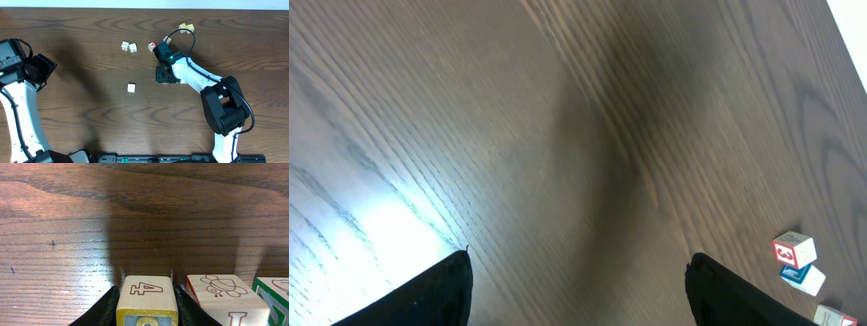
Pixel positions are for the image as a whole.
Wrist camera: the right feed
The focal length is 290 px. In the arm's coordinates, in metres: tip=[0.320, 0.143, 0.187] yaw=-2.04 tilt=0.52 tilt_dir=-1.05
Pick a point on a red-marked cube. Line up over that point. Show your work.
Red-marked cube: pixel (793, 249)
Where the gripper would land: (518, 191)
Gap right in the image ≈ 0.322 m
Gap up in the image ≈ -0.075 m
Image right, in the arm's axes = (cos(yaw), sin(yaw)) = (cos(-2.04), sin(-2.04)) = (-0.452, -0.892)
Image up, in the arm's axes = (-sin(yaw), cos(yaw)) = (0.892, -0.452)
Move = gap right × image right + gap up × image up = 0.322 × (-0.452, -0.892) + (-0.075) × (0.892, -0.452) = (-0.212, -0.253) m
Target = tip + move = (0.320, 0.143) + (-0.212, -0.253) = (0.108, -0.110) m
Distance to move = √((-0.212)² + (-0.253)²) = 0.330 m
Lined up to begin with (within 0.02 m)? 0.330 ≥ 0.02, so no
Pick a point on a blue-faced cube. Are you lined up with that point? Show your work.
Blue-faced cube: pixel (807, 278)
Where the gripper would land: (518, 191)
Gap right in the image ≈ 0.341 m
Gap up in the image ≈ -0.111 m
Image right, in the arm's axes = (cos(yaw), sin(yaw)) = (cos(-2.04), sin(-2.04)) = (-0.452, -0.892)
Image up, in the arm's axes = (-sin(yaw), cos(yaw)) = (0.892, -0.452)
Move = gap right × image right + gap up × image up = 0.341 × (-0.452, -0.892) + (-0.111) × (0.892, -0.452) = (-0.253, -0.254) m
Target = tip + move = (0.320, 0.143) + (-0.253, -0.254) = (0.067, -0.111) m
Distance to move = √((-0.253)² + (-0.254)²) = 0.359 m
Lined up (within 0.02 m)? 0.359 ≥ 0.02, so no
